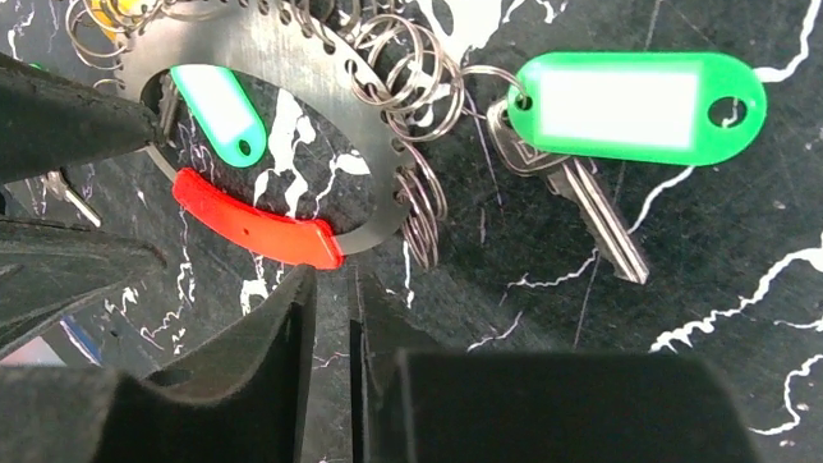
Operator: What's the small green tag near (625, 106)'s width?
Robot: roughly 2 cm
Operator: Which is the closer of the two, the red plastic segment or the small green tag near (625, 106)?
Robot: the small green tag
